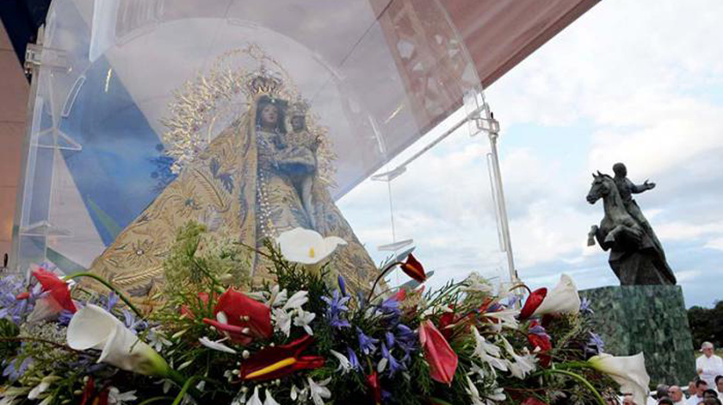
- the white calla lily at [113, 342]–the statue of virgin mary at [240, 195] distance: 0.37 m
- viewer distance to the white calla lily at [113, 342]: 1.02 m
